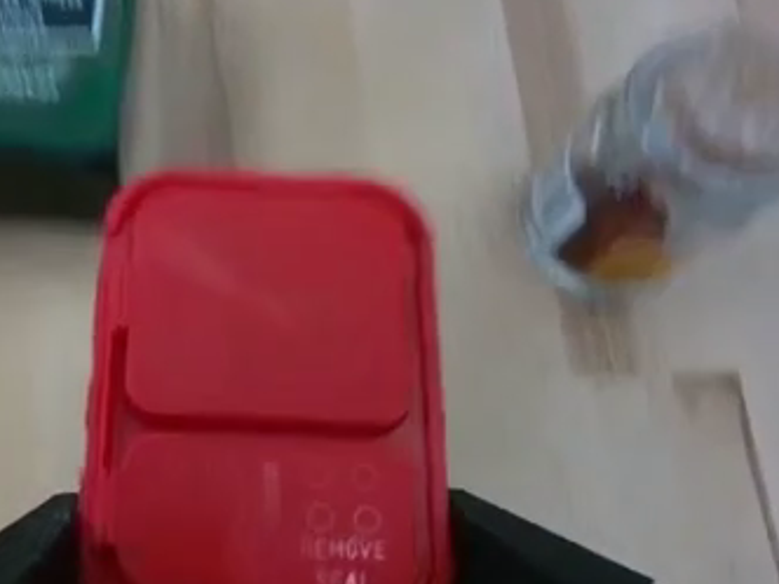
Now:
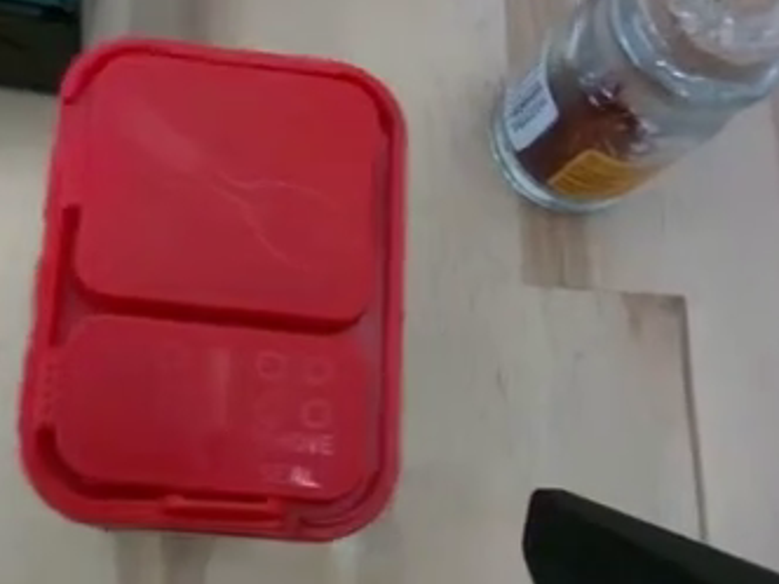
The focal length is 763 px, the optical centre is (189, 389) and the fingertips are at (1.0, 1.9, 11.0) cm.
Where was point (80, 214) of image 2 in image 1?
[127, 338]
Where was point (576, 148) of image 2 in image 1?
[608, 241]
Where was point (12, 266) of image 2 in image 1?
[65, 393]
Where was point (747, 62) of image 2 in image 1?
[769, 155]
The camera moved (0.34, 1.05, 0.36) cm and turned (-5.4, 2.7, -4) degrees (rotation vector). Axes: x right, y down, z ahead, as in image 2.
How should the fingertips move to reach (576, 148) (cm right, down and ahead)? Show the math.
Same point in image 1: (608, 241)
Lens distortion: small
Corrected for the turn = (608, 241) rotated by (5.4, -2.7, 4) degrees = (582, 198)
Disparity in y = 198 − 148 = 50 px
Pixels from centre = 198 − 389 = -191 px
Depth = (focal length × move down − pixels from centre × move ahead) / disparity = (763 × 1.05 − (-191) × 0.36) / 50 = (801.15 − (-68.76)) / 50 = 869.91 / 50 = 17.4 cm
Right of the camera = (x − centre x) × depth / focal length = (576 − 189) × 17.4 / 763 = 8.8 cm
Down from the camera = (y − centre y) × depth / focal length = (148 − 389) × 17.4 / 763 = -5.5 cm
Offset = (right, down, depth) − fingertips = (8.8, -5.5, 17.4) − (1.0, 1.9, 11.0) = (7.8, -7.4, 6.4) cm
Between the fingers? no
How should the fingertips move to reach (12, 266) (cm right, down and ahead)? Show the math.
Same point in image 1: (65, 393)
Lens distortion: small
Corrected for the turn = (65, 393) rotated by (5.4, -2.7, 4) degrees = (30, 311)
Disparity in y = 311 − 266 = 45 px
Pixels from centre = 311 − 389 = -78 px
Depth = (focal length × move down − pixels from centre × move ahead) / disparity = (763 × 1.05 − (-78) × 0.36) / 45 = (801.15 − (-28.08)) / 45 = 829.23 / 45 = 18.4 cm
Right of the camera = (x − centre x) × depth / focal length = (12 − 189) × 18.4 / 763 = -4.3 cm
Down from the camera = (y − centre y) × depth / focal length = (266 − 389) × 18.4 / 763 = -3.0 cm
Offset = (right, down, depth) − fingertips = (-4.3, -3.0, 18.4) − (1.0, 1.9, 11.0) = (-5.3, -4.9, 7.4) cm
Between the fingers? no
